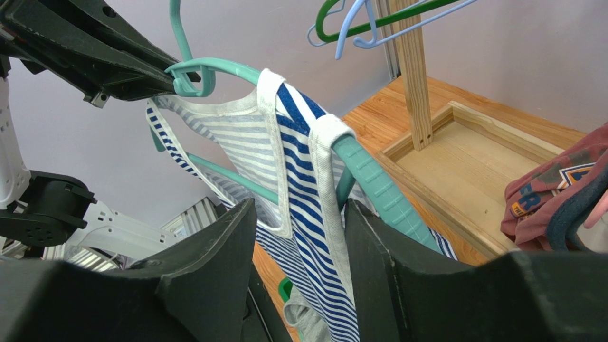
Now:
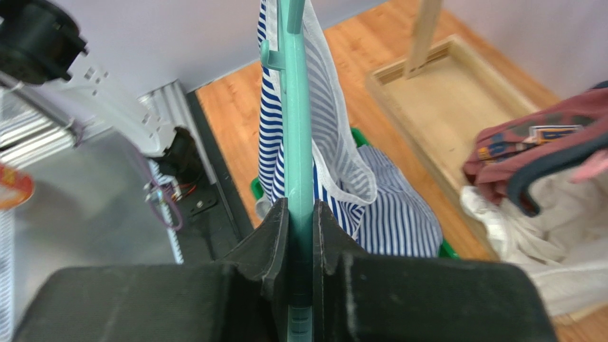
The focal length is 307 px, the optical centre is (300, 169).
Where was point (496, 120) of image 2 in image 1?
[523, 171]
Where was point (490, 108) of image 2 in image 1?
[514, 160]
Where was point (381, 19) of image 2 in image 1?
[382, 103]
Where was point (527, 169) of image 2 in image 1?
[558, 219]
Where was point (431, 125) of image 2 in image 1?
[455, 190]
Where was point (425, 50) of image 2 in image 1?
[427, 120]
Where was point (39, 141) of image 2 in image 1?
hidden
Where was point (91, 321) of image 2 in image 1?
on the gripper
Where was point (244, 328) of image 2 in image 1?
on the gripper
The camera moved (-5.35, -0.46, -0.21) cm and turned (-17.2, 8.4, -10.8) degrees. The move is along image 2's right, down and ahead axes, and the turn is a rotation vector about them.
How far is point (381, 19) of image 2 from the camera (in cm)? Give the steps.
Same point in image 1: (382, 103)
Lens distortion: small
Corrected for the turn = (382, 103) rotated by (17.2, -8.4, 10.8) degrees = (362, 16)
Disparity in x = 362 - 381 = -19 px
Pixels from centre = 362 - 300 = 62 px
Depth = (focal length * move right - pixels from centre * move ahead) / disparity = (307 * (-5.35) - 62 * (-0.21)) / (-19) = (-1642.45 - (-13.02)) / (-19) = -1629.43 / (-19) = 85.8 cm
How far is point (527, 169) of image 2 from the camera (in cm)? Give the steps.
Same point in image 1: (558, 219)
Lens distortion: small
Corrected for the turn = (558, 219) rotated by (17.2, -8.4, 10.8) degrees = (481, 164)
Disparity in x = 481 - 527 = -46 px
Pixels from centre = 481 - 300 = 181 px
Depth = (focal length * move right - pixels from centre * move ahead) / disparity = (307 * (-5.35) - 181 * (-0.21)) / (-46) = (-1642.45 - (-38.01)) / (-46) = -1604.44 / (-46) = 34.9 cm
